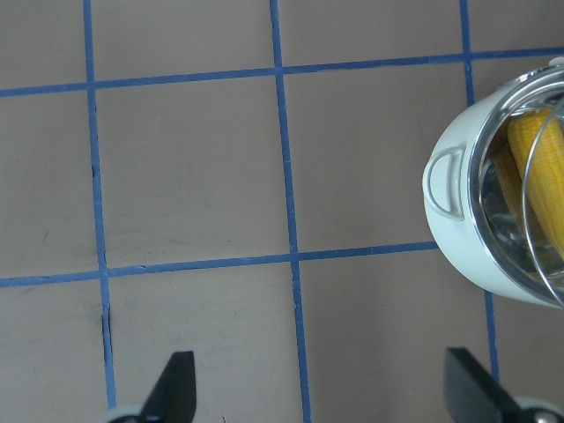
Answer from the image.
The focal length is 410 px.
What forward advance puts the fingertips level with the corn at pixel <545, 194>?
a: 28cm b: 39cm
a: 28cm
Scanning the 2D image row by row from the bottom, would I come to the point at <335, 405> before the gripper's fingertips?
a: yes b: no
a: yes
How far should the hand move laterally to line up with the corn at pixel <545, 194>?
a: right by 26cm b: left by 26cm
a: right by 26cm
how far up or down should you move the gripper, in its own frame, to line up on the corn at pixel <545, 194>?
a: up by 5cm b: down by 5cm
a: up by 5cm
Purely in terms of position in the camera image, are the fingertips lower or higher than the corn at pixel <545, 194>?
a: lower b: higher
a: lower
